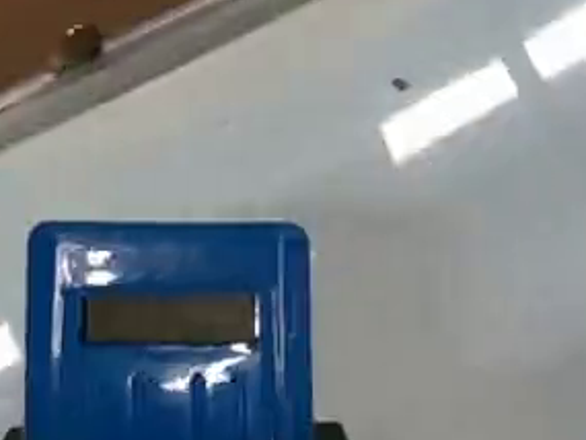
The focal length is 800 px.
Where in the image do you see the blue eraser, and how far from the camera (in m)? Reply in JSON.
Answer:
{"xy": [165, 418], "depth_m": 0.131}

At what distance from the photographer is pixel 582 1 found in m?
0.230

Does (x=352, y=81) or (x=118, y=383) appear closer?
(x=118, y=383)

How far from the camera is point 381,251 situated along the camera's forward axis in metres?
0.227

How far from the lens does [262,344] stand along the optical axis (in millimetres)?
133

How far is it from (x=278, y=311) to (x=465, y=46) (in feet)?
0.416

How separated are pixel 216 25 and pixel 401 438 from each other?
128mm

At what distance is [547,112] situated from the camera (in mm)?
228

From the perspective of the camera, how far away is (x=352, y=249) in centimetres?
22.7

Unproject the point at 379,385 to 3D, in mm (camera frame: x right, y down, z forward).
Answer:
(23, 45, 225)

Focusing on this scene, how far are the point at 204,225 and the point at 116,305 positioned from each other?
20 millimetres

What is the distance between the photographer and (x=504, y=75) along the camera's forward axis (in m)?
0.229

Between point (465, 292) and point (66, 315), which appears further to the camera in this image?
point (465, 292)

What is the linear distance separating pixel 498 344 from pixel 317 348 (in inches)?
1.94

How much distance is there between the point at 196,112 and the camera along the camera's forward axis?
231 mm

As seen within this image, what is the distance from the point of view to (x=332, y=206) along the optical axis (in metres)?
0.228

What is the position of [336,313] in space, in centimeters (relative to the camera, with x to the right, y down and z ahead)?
(1.2, 2.6, 22.6)
